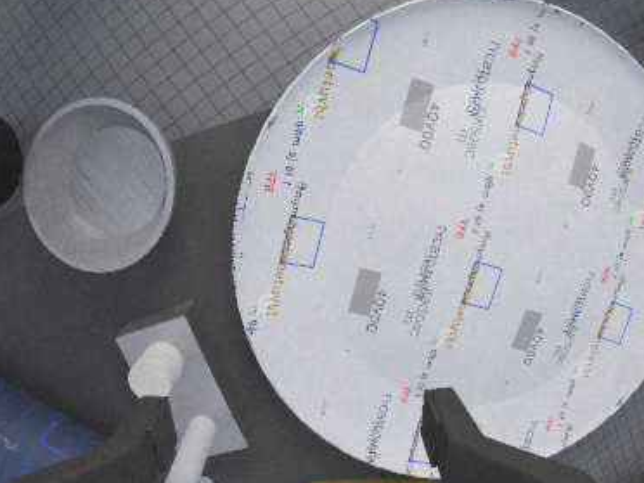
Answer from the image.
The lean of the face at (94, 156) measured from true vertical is 90°.
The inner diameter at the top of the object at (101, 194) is 7 centimeters.
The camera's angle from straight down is 12°.
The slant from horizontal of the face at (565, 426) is 25°.
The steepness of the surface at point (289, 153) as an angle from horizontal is 22°.
